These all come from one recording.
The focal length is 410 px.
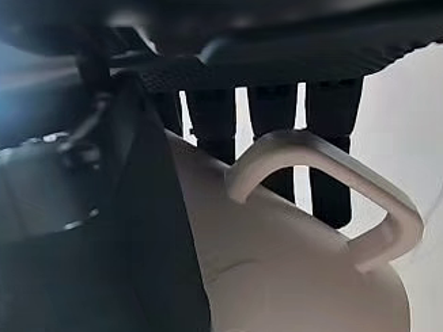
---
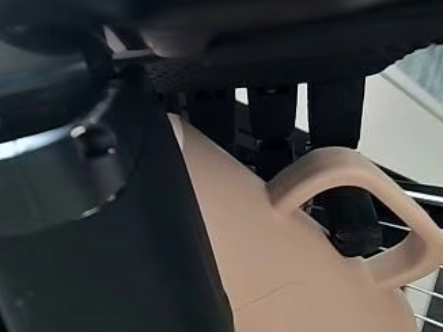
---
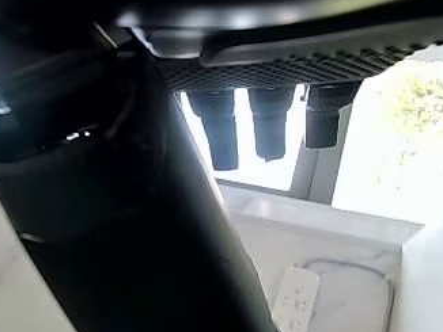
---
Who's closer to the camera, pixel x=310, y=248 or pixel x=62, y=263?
Pixel x=62, y=263
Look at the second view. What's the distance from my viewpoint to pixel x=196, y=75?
87 millimeters
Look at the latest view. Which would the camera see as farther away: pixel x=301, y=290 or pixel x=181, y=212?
Pixel x=301, y=290
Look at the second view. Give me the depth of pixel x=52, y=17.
50 millimeters
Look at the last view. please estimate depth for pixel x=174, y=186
62 millimeters
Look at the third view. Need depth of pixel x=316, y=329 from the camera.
717 millimeters
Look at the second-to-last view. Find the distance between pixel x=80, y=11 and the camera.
49 millimeters
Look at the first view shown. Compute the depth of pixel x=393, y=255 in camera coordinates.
119 millimeters
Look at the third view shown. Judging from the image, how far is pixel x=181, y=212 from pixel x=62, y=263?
20 millimeters
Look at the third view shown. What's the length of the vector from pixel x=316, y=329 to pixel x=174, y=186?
738 millimeters
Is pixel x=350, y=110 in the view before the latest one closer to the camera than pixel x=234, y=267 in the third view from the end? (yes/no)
No
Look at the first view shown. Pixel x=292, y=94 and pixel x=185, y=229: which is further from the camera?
Pixel x=292, y=94
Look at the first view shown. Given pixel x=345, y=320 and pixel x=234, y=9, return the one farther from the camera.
Pixel x=345, y=320
